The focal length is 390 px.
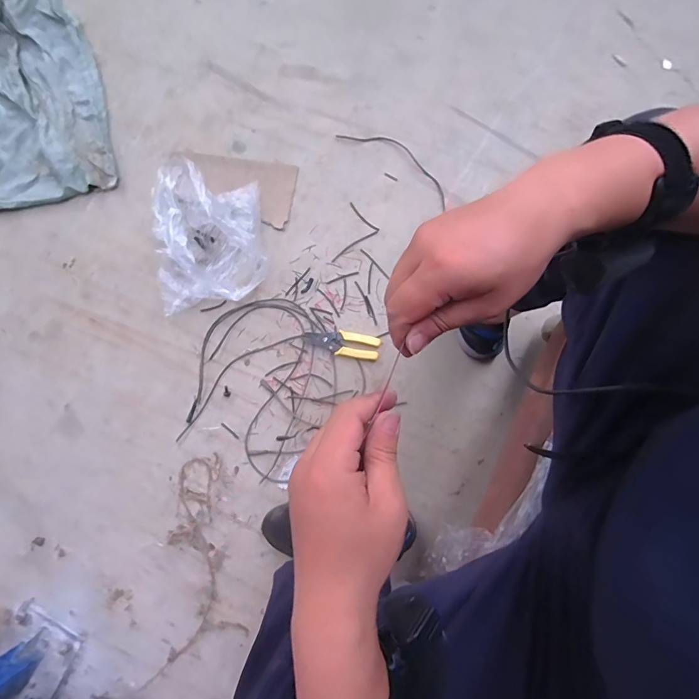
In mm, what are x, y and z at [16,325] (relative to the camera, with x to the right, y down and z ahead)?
(-722, -51, 835)

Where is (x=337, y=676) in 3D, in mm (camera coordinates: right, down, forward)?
(-6, 173, 204)

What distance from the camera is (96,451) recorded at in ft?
2.57

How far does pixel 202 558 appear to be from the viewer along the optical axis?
0.75 metres

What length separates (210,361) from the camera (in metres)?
0.82

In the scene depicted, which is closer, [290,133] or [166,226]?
[166,226]

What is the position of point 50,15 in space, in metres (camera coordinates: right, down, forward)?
(-0.741, -0.829, 0.955)

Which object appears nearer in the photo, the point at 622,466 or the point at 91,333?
the point at 622,466

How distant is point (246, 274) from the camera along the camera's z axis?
83.8 centimetres

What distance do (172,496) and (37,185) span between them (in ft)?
2.53

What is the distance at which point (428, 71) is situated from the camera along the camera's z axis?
945 millimetres

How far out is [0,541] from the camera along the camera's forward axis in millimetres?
753

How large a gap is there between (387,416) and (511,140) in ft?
3.03

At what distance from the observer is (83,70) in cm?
94.6

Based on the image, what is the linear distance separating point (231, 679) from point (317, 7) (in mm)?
1530

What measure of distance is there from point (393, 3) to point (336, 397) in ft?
3.36

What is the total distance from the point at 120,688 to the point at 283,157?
1120 millimetres

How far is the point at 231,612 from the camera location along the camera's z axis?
0.73 metres

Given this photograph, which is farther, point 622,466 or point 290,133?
point 290,133

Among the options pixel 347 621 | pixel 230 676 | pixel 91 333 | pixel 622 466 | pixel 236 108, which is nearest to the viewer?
pixel 347 621

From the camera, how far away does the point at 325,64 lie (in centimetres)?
98.2

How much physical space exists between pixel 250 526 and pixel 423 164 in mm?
870

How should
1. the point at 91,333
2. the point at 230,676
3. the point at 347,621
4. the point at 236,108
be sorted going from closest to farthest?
1. the point at 347,621
2. the point at 230,676
3. the point at 91,333
4. the point at 236,108
